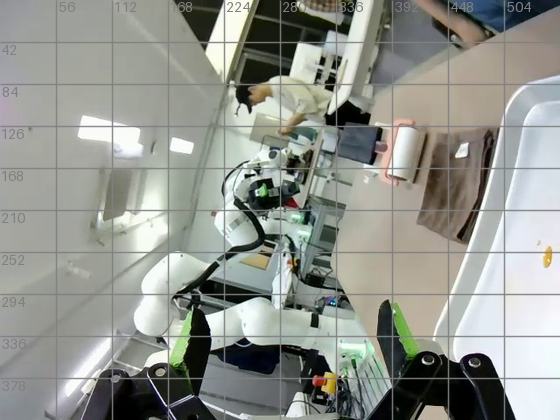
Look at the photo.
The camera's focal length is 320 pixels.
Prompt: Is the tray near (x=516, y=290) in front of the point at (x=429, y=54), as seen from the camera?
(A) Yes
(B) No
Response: A

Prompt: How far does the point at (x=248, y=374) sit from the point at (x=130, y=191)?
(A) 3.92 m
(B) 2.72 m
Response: B

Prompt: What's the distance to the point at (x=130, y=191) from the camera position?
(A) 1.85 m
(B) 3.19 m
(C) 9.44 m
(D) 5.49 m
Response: B

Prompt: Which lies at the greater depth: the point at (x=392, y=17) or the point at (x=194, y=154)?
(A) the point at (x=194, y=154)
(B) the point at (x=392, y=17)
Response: A

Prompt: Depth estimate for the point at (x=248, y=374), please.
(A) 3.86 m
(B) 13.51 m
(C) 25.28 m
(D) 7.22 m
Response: A

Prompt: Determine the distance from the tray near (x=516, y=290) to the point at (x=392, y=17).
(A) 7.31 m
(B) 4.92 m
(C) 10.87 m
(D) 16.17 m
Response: B

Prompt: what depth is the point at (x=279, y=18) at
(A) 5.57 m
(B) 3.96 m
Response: A

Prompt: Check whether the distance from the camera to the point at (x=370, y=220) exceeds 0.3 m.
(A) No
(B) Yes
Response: B

